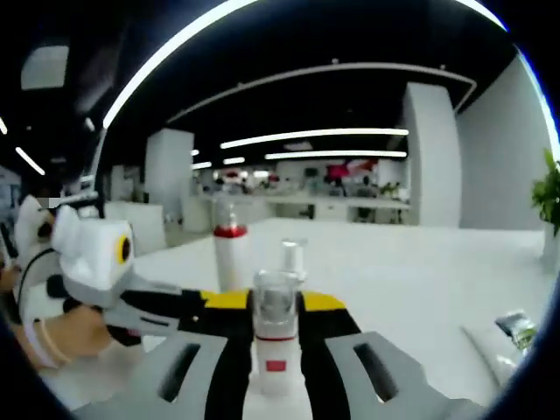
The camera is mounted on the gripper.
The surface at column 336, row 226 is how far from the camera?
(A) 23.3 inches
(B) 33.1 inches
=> B
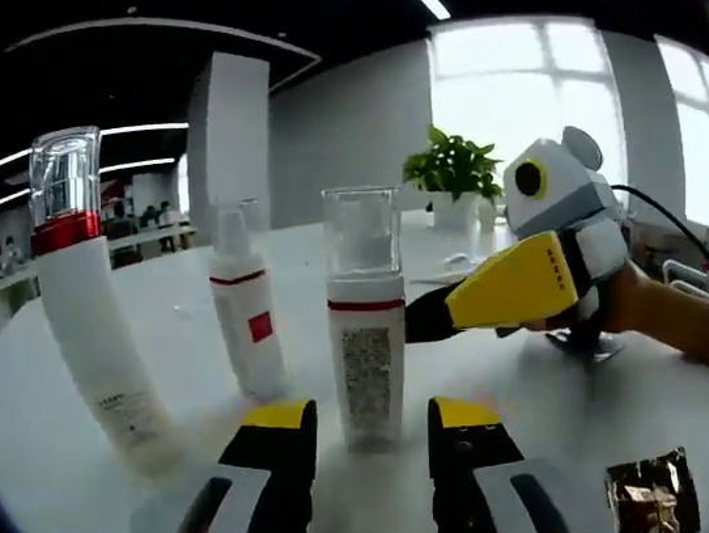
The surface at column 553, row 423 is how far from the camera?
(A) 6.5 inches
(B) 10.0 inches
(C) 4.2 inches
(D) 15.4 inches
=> C
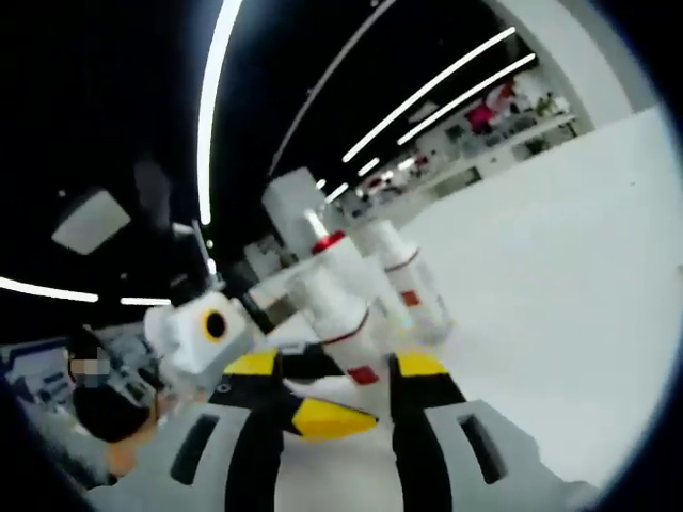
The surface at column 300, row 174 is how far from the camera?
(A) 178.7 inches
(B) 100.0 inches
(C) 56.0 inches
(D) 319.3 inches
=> A
